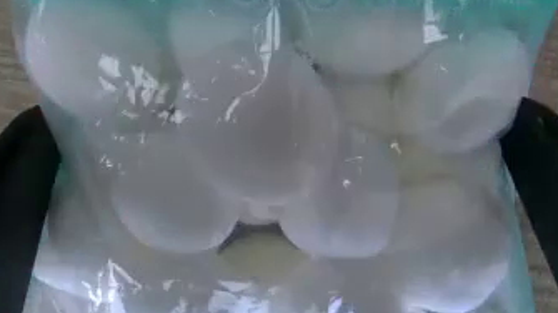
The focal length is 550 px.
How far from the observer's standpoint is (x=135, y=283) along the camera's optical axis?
4.08 inches

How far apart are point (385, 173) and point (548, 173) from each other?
1.19 inches

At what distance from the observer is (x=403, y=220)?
10.7 centimetres

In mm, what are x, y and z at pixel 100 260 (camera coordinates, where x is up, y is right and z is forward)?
(-20, -35, 104)

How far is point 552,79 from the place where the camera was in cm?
13.8

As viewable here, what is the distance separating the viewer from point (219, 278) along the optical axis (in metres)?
0.10

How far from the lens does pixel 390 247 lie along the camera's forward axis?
0.354ft

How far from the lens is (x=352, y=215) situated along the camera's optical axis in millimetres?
102

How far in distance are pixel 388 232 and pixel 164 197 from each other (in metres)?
0.04

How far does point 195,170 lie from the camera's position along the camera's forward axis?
96 millimetres

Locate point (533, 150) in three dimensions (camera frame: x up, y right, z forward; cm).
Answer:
(0.1, 4.9, 10.9)

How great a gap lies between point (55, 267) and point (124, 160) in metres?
0.03

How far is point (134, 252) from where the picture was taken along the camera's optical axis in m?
0.10

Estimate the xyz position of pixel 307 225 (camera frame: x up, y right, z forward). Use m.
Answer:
(-0.013, 0.005, 0.101)

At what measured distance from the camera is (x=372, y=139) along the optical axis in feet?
0.34
